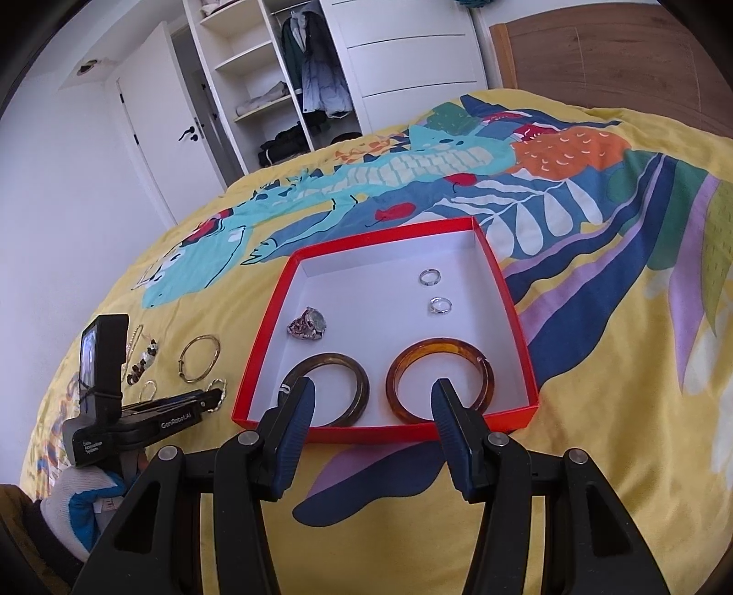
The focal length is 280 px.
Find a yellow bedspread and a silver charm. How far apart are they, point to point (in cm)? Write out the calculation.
Yellow bedspread: pixel (604, 211), depth ≈ 25.3 cm
Silver charm: pixel (311, 323), depth ≈ 25.4 cm
Offset across the image ≈ 37.7 cm
Depth offset = 25.4 - 25.3 = 0.1 cm
Straight-line distance = sqrt(offset across the image^2 + depth offset^2) = sqrt(37.7^2 + 0.1^2) = 37.7 cm
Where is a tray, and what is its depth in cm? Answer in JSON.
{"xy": [360, 282], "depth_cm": 30.0}
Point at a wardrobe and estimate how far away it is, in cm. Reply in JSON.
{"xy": [411, 73], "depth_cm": 103.4}
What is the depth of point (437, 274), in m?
0.276
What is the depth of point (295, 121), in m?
1.435
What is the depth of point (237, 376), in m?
0.251
